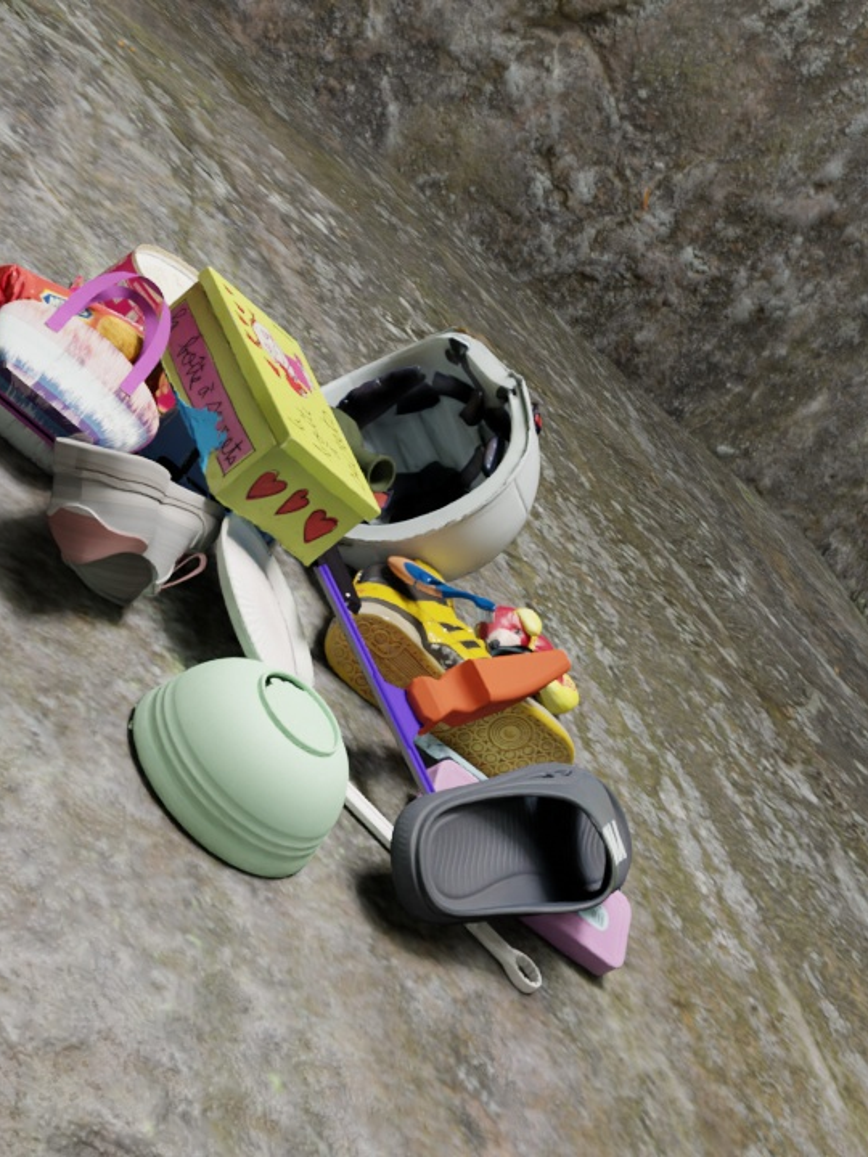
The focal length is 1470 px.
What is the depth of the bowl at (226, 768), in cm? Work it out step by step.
Edge pixels: (247, 658), (247, 874)
True size across the line of sight ≈ 13.6 cm
Apparent size = 874 − 658 = 216 px
Depth = focal length × true size / apparent size = 1470 × 13.6 / 216 = 92.6 cm
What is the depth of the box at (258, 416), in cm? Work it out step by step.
Edge pixels: (190, 287), (320, 555)
True size across the line of sight ≈ 22.9 cm
Apparent size = √((320 − 190)² + (555 − 287)²) = 298 px
Depth = focal length × true size / apparent size = 1470 × 22.9 / 298 = 113.0 cm
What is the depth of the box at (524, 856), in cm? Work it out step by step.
Edge pixels: (391, 842), (631, 907)
True size across the line of sight ≈ 19.5 cm
Apparent size = √((631 − 391)² + (907 − 842)²) = 249 px
Depth = focal length × true size / apparent size = 1470 × 19.5 / 249 = 115.1 cm
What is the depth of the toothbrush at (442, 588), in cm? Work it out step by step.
Edge pixels: (388, 558), (492, 613)
True size across the line of sight ≈ 9.4 cm
Apparent size = √((492 − 388)² + (613 − 558)²) = 118 px
Depth = focal length × true size / apparent size = 1470 × 9.4 / 118 = 117.1 cm
